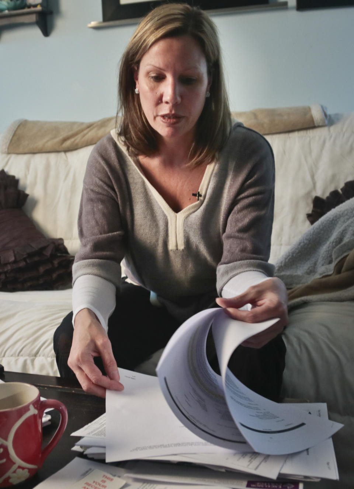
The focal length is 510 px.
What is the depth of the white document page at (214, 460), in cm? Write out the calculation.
Edge pixels: (145, 459), (280, 471)
Real span ≈ 14.6 cm
Span in pixels = √((280 - 145)² + (471 - 459)²) = 136 px
Distance = focal length · real span / span in pixels = 510 · 14.6 / 136 = 54.8 cm
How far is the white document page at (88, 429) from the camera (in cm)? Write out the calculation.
Edge pixels: (70, 434), (105, 434)
Real span ≈ 4.5 cm
Span in pixels = 105 - 70 = 35 px
Distance = focal length · real span / span in pixels = 510 · 4.5 / 35 = 65.6 cm
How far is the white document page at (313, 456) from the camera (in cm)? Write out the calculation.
Edge pixels: (309, 403), (309, 480)
Real span ≈ 8.3 cm
Span in pixels = 480 - 403 = 77 px
Distance = focal length · real span / span in pixels = 510 · 8.3 / 77 = 55.0 cm
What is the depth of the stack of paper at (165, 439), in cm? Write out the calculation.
Edge pixels: (91, 422), (338, 477)
Real span ≈ 28.2 cm
Span in pixels = √((338 - 91)² + (477 - 422)²) = 253 px
Distance = focal length · real span / span in pixels = 510 · 28.2 / 253 = 56.8 cm
